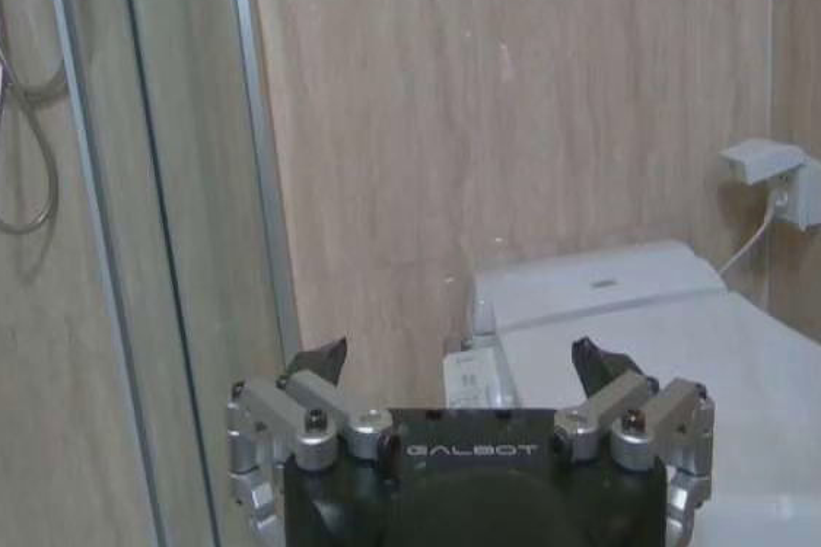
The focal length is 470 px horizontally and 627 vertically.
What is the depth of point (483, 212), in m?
1.010
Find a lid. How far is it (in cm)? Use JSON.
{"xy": [522, 295], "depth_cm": 80.2}
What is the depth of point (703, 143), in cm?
102.4
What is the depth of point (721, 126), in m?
1.020
